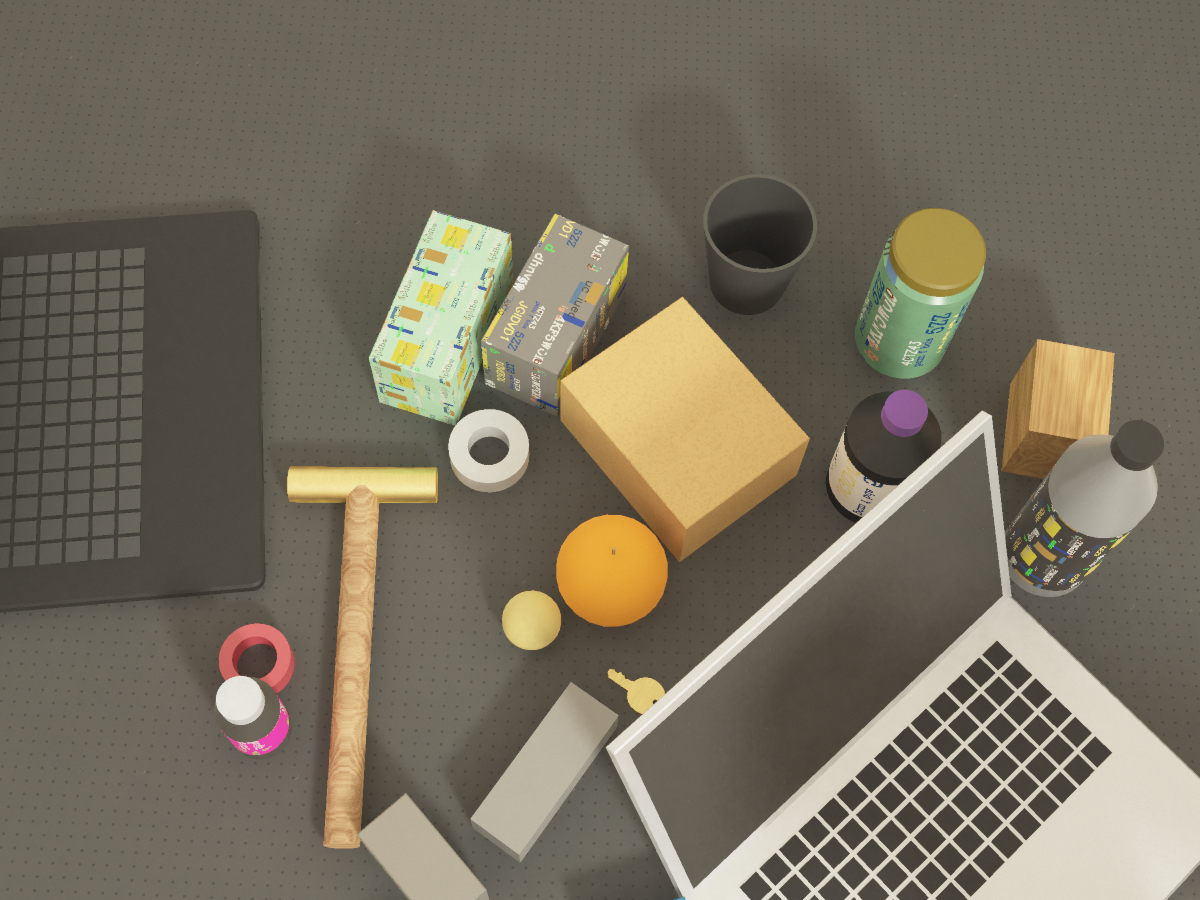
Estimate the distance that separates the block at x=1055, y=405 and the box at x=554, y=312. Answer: About 37.6 centimetres.
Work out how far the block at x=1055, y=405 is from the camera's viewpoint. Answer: About 116.4 centimetres.
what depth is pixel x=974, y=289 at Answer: About 114.4 centimetres.
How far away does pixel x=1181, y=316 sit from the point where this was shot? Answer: About 128.5 centimetres.
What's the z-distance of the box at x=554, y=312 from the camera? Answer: About 118.6 centimetres.
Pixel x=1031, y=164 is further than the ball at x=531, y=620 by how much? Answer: About 21.3 centimetres.
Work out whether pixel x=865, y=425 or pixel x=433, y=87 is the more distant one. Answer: Pixel x=433, y=87.
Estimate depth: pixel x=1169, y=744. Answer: About 114.5 centimetres.
